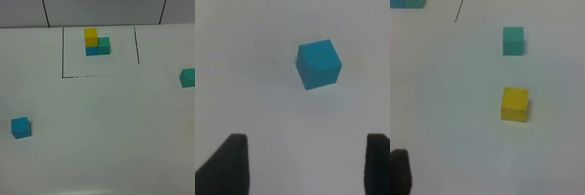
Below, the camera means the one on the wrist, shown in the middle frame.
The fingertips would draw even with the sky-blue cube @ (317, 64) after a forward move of 0.245 m.
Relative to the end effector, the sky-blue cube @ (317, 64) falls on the right.
